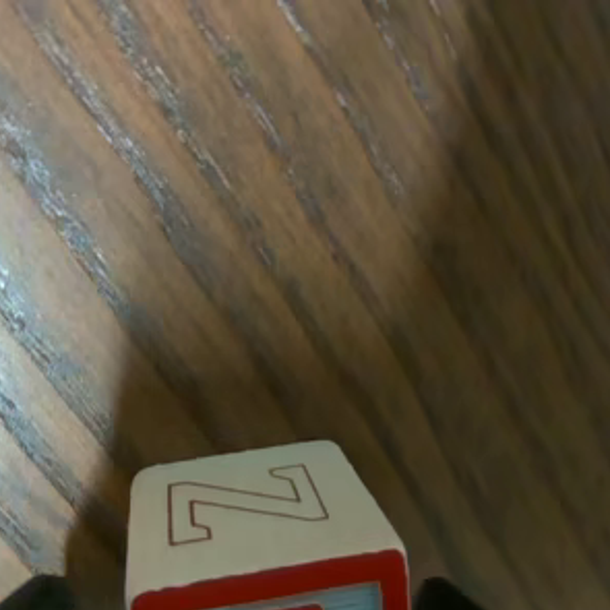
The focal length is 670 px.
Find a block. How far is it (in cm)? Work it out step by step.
Location: (267, 567)
Endpoints: (127, 593), (408, 593)
Apparent span = 408 - 127 = 281 px
Actual span ~ 3.0 cm
Depth = focal length * actual span / apparent span = 670 * 3.0 / 281 = 7.2 cm
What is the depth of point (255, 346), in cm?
9.5
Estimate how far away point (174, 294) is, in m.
0.092
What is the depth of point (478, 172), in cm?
9.2
